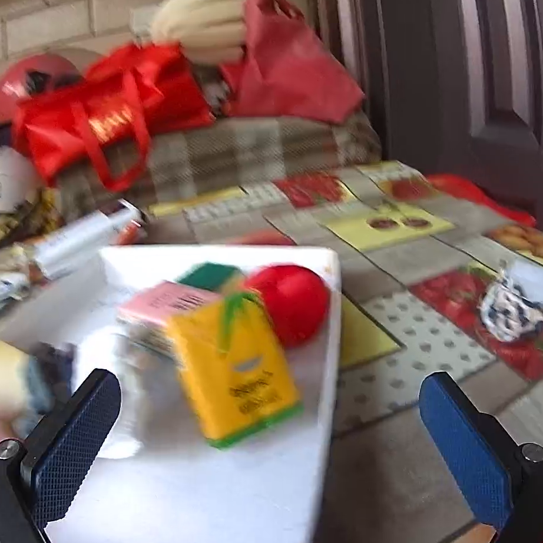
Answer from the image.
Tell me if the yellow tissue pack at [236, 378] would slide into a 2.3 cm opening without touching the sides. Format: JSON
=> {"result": false}
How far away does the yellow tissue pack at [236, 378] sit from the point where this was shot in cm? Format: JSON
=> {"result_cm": 17.5}
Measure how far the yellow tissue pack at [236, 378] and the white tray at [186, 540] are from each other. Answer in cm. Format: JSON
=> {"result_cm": 8.5}
